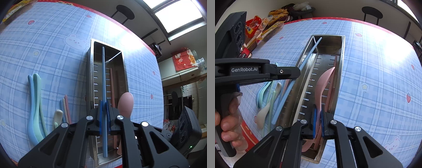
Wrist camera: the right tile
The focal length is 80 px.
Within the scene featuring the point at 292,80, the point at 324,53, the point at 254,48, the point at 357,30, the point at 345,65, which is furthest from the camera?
the point at 254,48

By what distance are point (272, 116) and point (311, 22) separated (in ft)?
1.480

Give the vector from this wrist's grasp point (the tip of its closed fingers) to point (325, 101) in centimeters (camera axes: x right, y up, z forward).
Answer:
(1.4, 0.5, 3.2)

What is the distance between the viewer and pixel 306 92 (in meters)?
0.177

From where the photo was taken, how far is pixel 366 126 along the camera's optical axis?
12.2 cm

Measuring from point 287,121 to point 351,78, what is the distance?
0.170m

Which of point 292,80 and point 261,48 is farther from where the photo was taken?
point 261,48

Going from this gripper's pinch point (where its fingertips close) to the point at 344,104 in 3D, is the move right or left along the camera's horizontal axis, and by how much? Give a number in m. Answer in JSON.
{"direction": "right", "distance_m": 0.051}

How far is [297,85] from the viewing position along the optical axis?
0.579ft

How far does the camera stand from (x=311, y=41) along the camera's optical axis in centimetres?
19.2

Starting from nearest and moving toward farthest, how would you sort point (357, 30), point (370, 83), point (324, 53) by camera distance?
point (370, 83) < point (324, 53) < point (357, 30)

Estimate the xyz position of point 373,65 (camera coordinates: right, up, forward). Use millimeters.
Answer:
(147, 55, 168)

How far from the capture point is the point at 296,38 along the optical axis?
28.1 cm

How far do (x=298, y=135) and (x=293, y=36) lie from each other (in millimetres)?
372

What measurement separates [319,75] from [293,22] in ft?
1.522

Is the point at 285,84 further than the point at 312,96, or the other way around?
the point at 285,84

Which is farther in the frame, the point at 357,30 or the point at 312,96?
the point at 357,30

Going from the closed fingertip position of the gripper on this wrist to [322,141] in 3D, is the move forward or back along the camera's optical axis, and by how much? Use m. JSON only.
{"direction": "back", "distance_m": 0.031}

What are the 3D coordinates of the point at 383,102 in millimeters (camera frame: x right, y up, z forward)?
(146, -37, 130)

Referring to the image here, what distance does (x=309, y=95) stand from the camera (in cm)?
17.2

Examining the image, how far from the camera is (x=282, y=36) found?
1.065 ft

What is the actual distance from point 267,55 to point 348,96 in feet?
1.144

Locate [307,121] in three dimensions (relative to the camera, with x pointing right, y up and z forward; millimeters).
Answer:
(-11, -38, 78)

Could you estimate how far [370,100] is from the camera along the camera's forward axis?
141 mm

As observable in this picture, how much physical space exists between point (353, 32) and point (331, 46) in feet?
0.439

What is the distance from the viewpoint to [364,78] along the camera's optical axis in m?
0.161

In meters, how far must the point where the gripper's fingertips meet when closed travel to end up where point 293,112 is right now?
0.066
